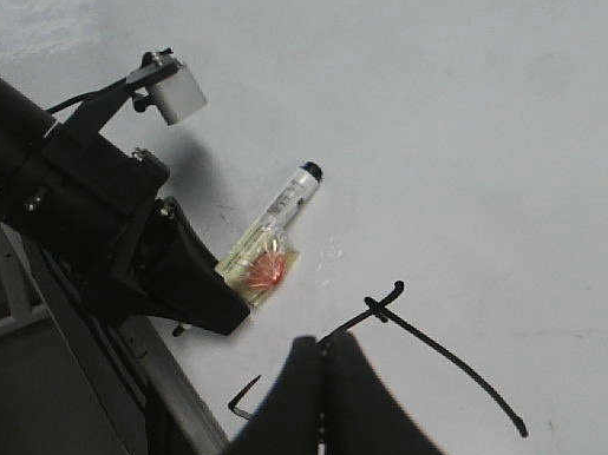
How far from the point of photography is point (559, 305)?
278 mm

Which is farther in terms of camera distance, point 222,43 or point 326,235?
point 222,43

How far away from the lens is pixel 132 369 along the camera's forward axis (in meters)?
0.384

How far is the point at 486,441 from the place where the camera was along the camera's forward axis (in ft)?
0.916

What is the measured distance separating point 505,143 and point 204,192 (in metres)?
0.199

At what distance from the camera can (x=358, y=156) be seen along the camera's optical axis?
351 mm

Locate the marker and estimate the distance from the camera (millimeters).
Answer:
(280, 225), 357 millimeters

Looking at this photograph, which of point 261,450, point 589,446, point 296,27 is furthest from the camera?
point 296,27

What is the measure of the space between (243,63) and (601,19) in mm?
229

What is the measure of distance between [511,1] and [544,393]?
0.709 ft

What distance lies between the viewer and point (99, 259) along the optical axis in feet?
0.953

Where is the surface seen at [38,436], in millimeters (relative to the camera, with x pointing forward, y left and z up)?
(1110, 492, -389)

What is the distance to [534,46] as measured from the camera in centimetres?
31.5

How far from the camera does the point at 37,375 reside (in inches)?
45.44

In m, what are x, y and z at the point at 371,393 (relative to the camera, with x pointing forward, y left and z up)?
(0.088, -0.010, -0.025)

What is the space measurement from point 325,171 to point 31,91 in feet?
0.971

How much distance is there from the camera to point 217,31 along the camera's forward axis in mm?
430

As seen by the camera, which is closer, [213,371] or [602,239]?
[602,239]
